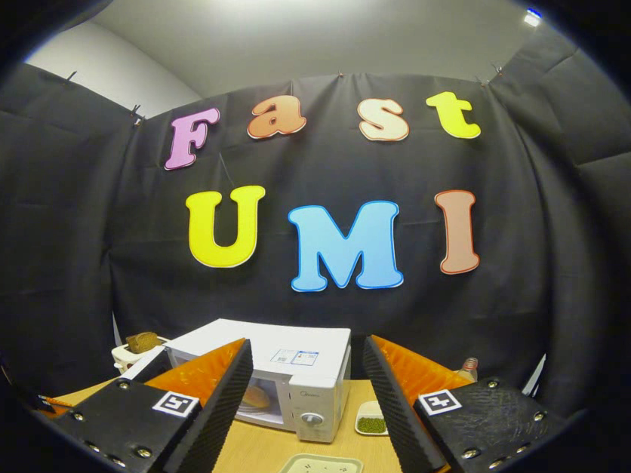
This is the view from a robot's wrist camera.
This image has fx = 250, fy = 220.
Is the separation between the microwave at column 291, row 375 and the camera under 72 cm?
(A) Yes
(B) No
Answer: (A) Yes
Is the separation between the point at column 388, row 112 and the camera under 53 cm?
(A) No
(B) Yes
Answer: (A) No
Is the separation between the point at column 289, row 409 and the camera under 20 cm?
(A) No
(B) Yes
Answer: (A) No
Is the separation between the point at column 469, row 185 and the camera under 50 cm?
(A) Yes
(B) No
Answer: (B) No
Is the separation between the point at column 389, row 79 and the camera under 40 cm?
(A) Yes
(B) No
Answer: (B) No
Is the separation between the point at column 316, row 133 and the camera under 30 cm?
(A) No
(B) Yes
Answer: (A) No
